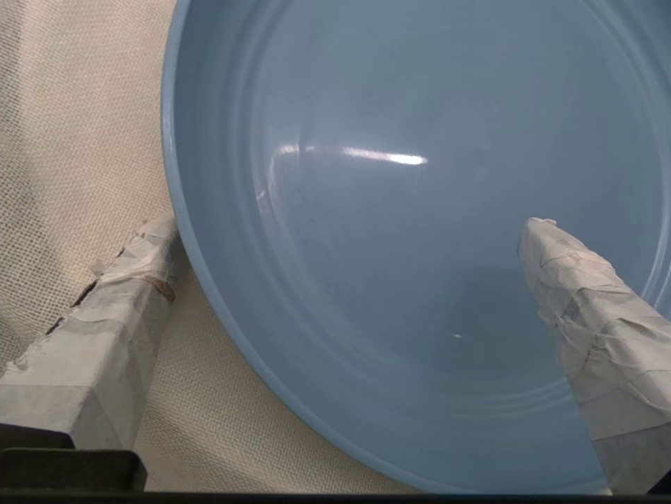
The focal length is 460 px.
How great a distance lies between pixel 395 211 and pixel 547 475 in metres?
0.094

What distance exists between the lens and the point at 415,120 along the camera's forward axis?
0.168 meters

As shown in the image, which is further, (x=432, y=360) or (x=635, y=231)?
(x=635, y=231)

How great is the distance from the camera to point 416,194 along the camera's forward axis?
0.164m

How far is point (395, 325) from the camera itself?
155mm

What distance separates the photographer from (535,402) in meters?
0.153

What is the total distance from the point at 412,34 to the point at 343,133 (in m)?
0.047

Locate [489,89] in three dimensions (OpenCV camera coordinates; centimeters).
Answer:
(5.8, -6.1, 17.5)

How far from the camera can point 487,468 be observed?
13.4 cm

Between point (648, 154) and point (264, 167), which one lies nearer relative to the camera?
point (264, 167)

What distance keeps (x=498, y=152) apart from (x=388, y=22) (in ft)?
0.206

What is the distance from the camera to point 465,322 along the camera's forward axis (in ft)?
0.525

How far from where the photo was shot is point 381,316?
0.506 feet

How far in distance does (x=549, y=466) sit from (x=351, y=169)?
0.112 meters

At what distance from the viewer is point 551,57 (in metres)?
0.180

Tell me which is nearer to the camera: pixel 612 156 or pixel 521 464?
pixel 521 464

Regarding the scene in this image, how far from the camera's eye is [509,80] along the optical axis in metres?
0.177

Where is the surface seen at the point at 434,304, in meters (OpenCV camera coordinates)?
(0.034, 0.018, 0.159)

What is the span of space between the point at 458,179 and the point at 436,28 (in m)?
0.057

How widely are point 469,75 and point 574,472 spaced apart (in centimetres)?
13.9

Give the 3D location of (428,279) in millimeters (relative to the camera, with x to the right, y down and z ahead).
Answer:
(33, 10, 160)
